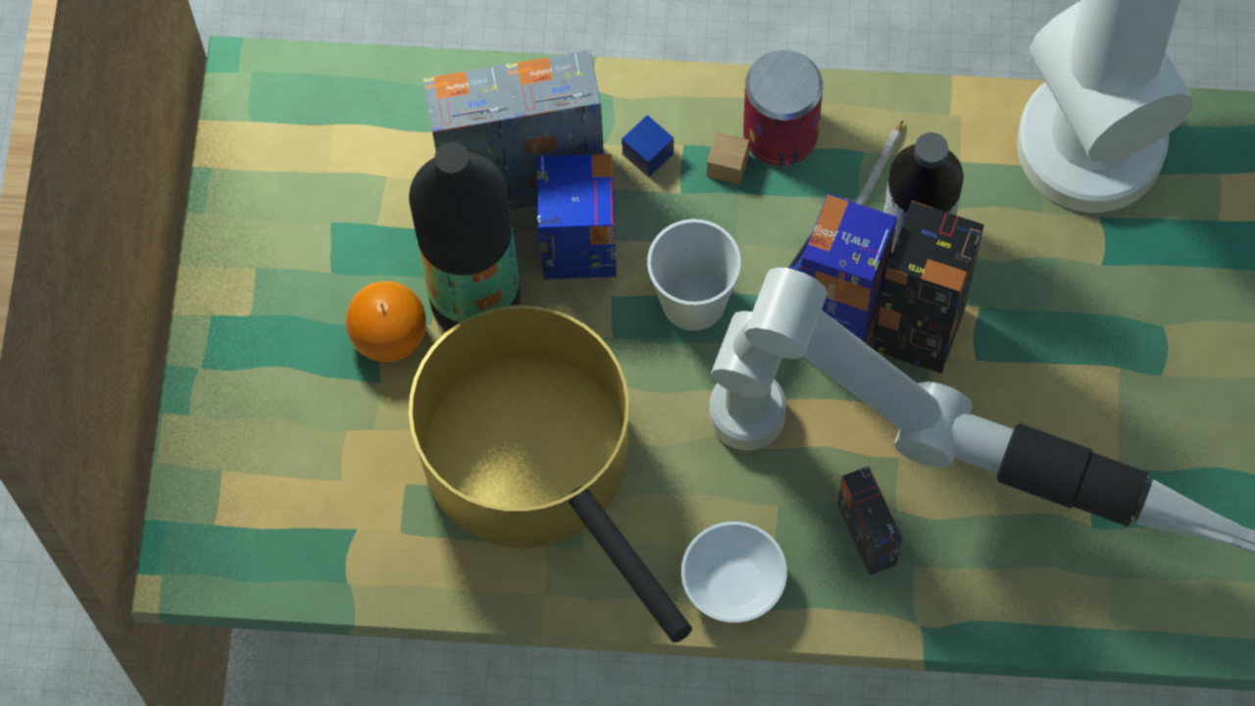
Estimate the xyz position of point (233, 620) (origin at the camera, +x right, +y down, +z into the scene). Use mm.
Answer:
(-364, 247, 2730)

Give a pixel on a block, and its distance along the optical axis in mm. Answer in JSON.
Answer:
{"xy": [727, 158], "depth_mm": 2857}

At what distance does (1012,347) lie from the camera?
9.236 ft

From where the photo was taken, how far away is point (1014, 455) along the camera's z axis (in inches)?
103.58

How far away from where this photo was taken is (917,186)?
2706 mm

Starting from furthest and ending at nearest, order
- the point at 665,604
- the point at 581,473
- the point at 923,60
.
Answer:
the point at 923,60, the point at 581,473, the point at 665,604

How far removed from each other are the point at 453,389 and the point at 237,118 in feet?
1.198

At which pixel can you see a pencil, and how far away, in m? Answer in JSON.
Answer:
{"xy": [878, 165], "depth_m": 2.879}

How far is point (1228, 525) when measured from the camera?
259.5cm

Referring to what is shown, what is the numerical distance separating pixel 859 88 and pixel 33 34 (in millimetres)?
897

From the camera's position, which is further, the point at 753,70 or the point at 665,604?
the point at 753,70

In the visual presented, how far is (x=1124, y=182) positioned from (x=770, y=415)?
41.8 centimetres

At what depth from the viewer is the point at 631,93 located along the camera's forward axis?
2.923 meters

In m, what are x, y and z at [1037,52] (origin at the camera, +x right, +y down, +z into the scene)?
(0.383, -0.280, 2.753)

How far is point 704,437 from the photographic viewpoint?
278.7 cm

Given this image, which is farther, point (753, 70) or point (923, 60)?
point (923, 60)

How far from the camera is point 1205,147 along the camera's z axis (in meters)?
2.890

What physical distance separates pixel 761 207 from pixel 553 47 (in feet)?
2.735

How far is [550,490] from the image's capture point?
2765mm
